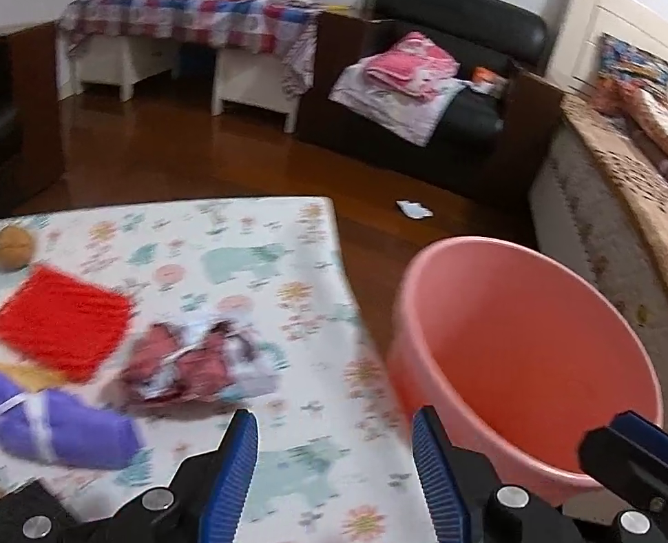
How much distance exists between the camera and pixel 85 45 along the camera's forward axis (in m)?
1.634

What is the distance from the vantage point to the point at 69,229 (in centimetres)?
29.5

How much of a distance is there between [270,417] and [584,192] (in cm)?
105.9

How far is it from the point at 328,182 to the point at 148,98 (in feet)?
3.671

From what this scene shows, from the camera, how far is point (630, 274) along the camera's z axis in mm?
647

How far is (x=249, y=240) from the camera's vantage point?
1.093 feet

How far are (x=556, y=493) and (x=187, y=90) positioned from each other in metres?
2.237

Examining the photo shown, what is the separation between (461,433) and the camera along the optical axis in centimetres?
20.1

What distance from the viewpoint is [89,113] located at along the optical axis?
1640 mm

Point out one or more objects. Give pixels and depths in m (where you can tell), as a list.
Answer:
- purple wrapper [52,417]: 0.163 m
- crumpled maroon-and-white wrapper [197,368]: 0.193 m
- white scrap [414,207]: 1.405 m
- covered bench [197,25]: 1.440 m
- red mesh square [63,320]
- patterned table [313,465]: 0.206 m

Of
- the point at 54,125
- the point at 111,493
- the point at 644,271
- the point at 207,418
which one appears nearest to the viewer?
the point at 111,493

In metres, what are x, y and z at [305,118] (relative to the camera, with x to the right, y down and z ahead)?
(-0.111, -0.597, 1.576)

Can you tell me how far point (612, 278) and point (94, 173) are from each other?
1.512 meters

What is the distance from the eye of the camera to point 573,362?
342 mm

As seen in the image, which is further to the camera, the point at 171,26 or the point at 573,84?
the point at 573,84

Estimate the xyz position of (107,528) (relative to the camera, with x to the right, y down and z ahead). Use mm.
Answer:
(-46, 51, 65)

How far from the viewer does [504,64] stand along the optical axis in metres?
1.575

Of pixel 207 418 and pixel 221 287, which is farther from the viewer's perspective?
pixel 221 287
